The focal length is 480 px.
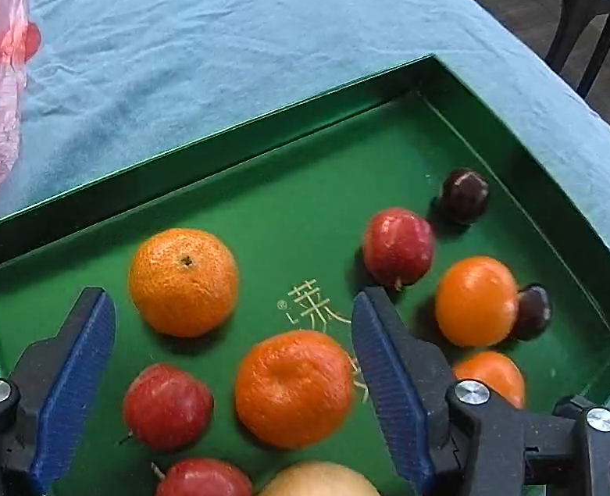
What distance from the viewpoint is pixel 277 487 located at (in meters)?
0.152

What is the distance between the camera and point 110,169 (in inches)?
9.00

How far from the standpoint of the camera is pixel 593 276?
0.795 ft

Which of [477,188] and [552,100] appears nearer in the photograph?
[477,188]

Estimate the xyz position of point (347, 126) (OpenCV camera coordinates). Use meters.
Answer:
(0.026, -0.070, 0.272)

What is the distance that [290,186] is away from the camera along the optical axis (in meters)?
0.246

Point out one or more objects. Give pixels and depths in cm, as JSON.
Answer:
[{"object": "green tray", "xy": [570, 208], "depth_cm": 24.0}]

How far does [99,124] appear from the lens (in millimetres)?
237

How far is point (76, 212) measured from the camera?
20.1 centimetres

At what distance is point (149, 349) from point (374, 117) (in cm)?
18.3

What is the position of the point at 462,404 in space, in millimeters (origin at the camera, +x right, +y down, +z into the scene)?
(30, 30, 83)

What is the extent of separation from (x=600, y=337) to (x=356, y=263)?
0.155m

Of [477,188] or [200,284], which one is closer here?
[200,284]

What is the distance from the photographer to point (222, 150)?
0.230 m

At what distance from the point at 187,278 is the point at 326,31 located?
22.0 centimetres

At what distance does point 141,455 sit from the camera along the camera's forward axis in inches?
6.88

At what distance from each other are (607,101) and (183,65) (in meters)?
1.393

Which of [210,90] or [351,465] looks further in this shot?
[210,90]
